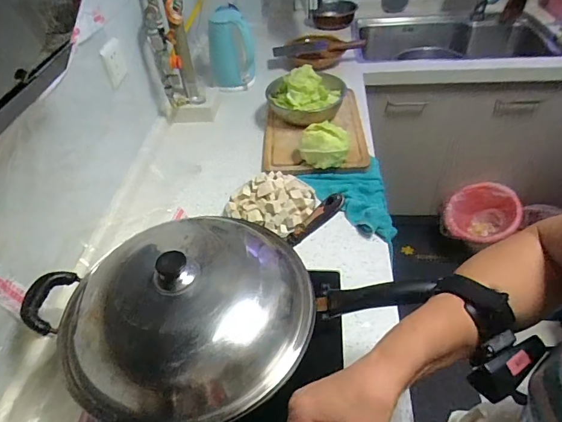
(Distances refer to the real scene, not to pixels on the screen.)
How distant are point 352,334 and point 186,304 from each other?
31.5 cm

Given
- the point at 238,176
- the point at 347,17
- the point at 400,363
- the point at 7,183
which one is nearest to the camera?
the point at 400,363

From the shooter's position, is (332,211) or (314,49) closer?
(332,211)

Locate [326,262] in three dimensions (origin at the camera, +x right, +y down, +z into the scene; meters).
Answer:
(0.089, 0.102, 0.811)

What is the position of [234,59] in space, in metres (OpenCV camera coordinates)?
(-0.156, -0.499, 1.336)

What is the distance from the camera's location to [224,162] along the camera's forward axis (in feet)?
3.54

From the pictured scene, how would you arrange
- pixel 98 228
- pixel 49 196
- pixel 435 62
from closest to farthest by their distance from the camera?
pixel 49 196
pixel 98 228
pixel 435 62

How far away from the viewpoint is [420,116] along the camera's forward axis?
1466mm

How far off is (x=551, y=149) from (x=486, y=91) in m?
0.38

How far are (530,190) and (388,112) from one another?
695 mm

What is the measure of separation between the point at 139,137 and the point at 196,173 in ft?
0.53

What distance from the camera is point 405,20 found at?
167.1cm

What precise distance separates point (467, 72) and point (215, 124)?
848 millimetres

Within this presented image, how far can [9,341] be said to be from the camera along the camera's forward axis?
589mm

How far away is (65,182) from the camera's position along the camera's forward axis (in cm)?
73.8

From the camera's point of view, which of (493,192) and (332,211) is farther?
(493,192)

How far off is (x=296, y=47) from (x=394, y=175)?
2.121 ft

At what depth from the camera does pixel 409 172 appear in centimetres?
165.6

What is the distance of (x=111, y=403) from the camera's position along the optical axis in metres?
0.46

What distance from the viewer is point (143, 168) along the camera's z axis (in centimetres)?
96.1

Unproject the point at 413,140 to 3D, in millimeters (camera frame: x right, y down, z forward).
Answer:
(495, -266, 1546)

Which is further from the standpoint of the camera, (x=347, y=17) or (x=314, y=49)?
(x=347, y=17)

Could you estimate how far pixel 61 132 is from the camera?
2.384ft
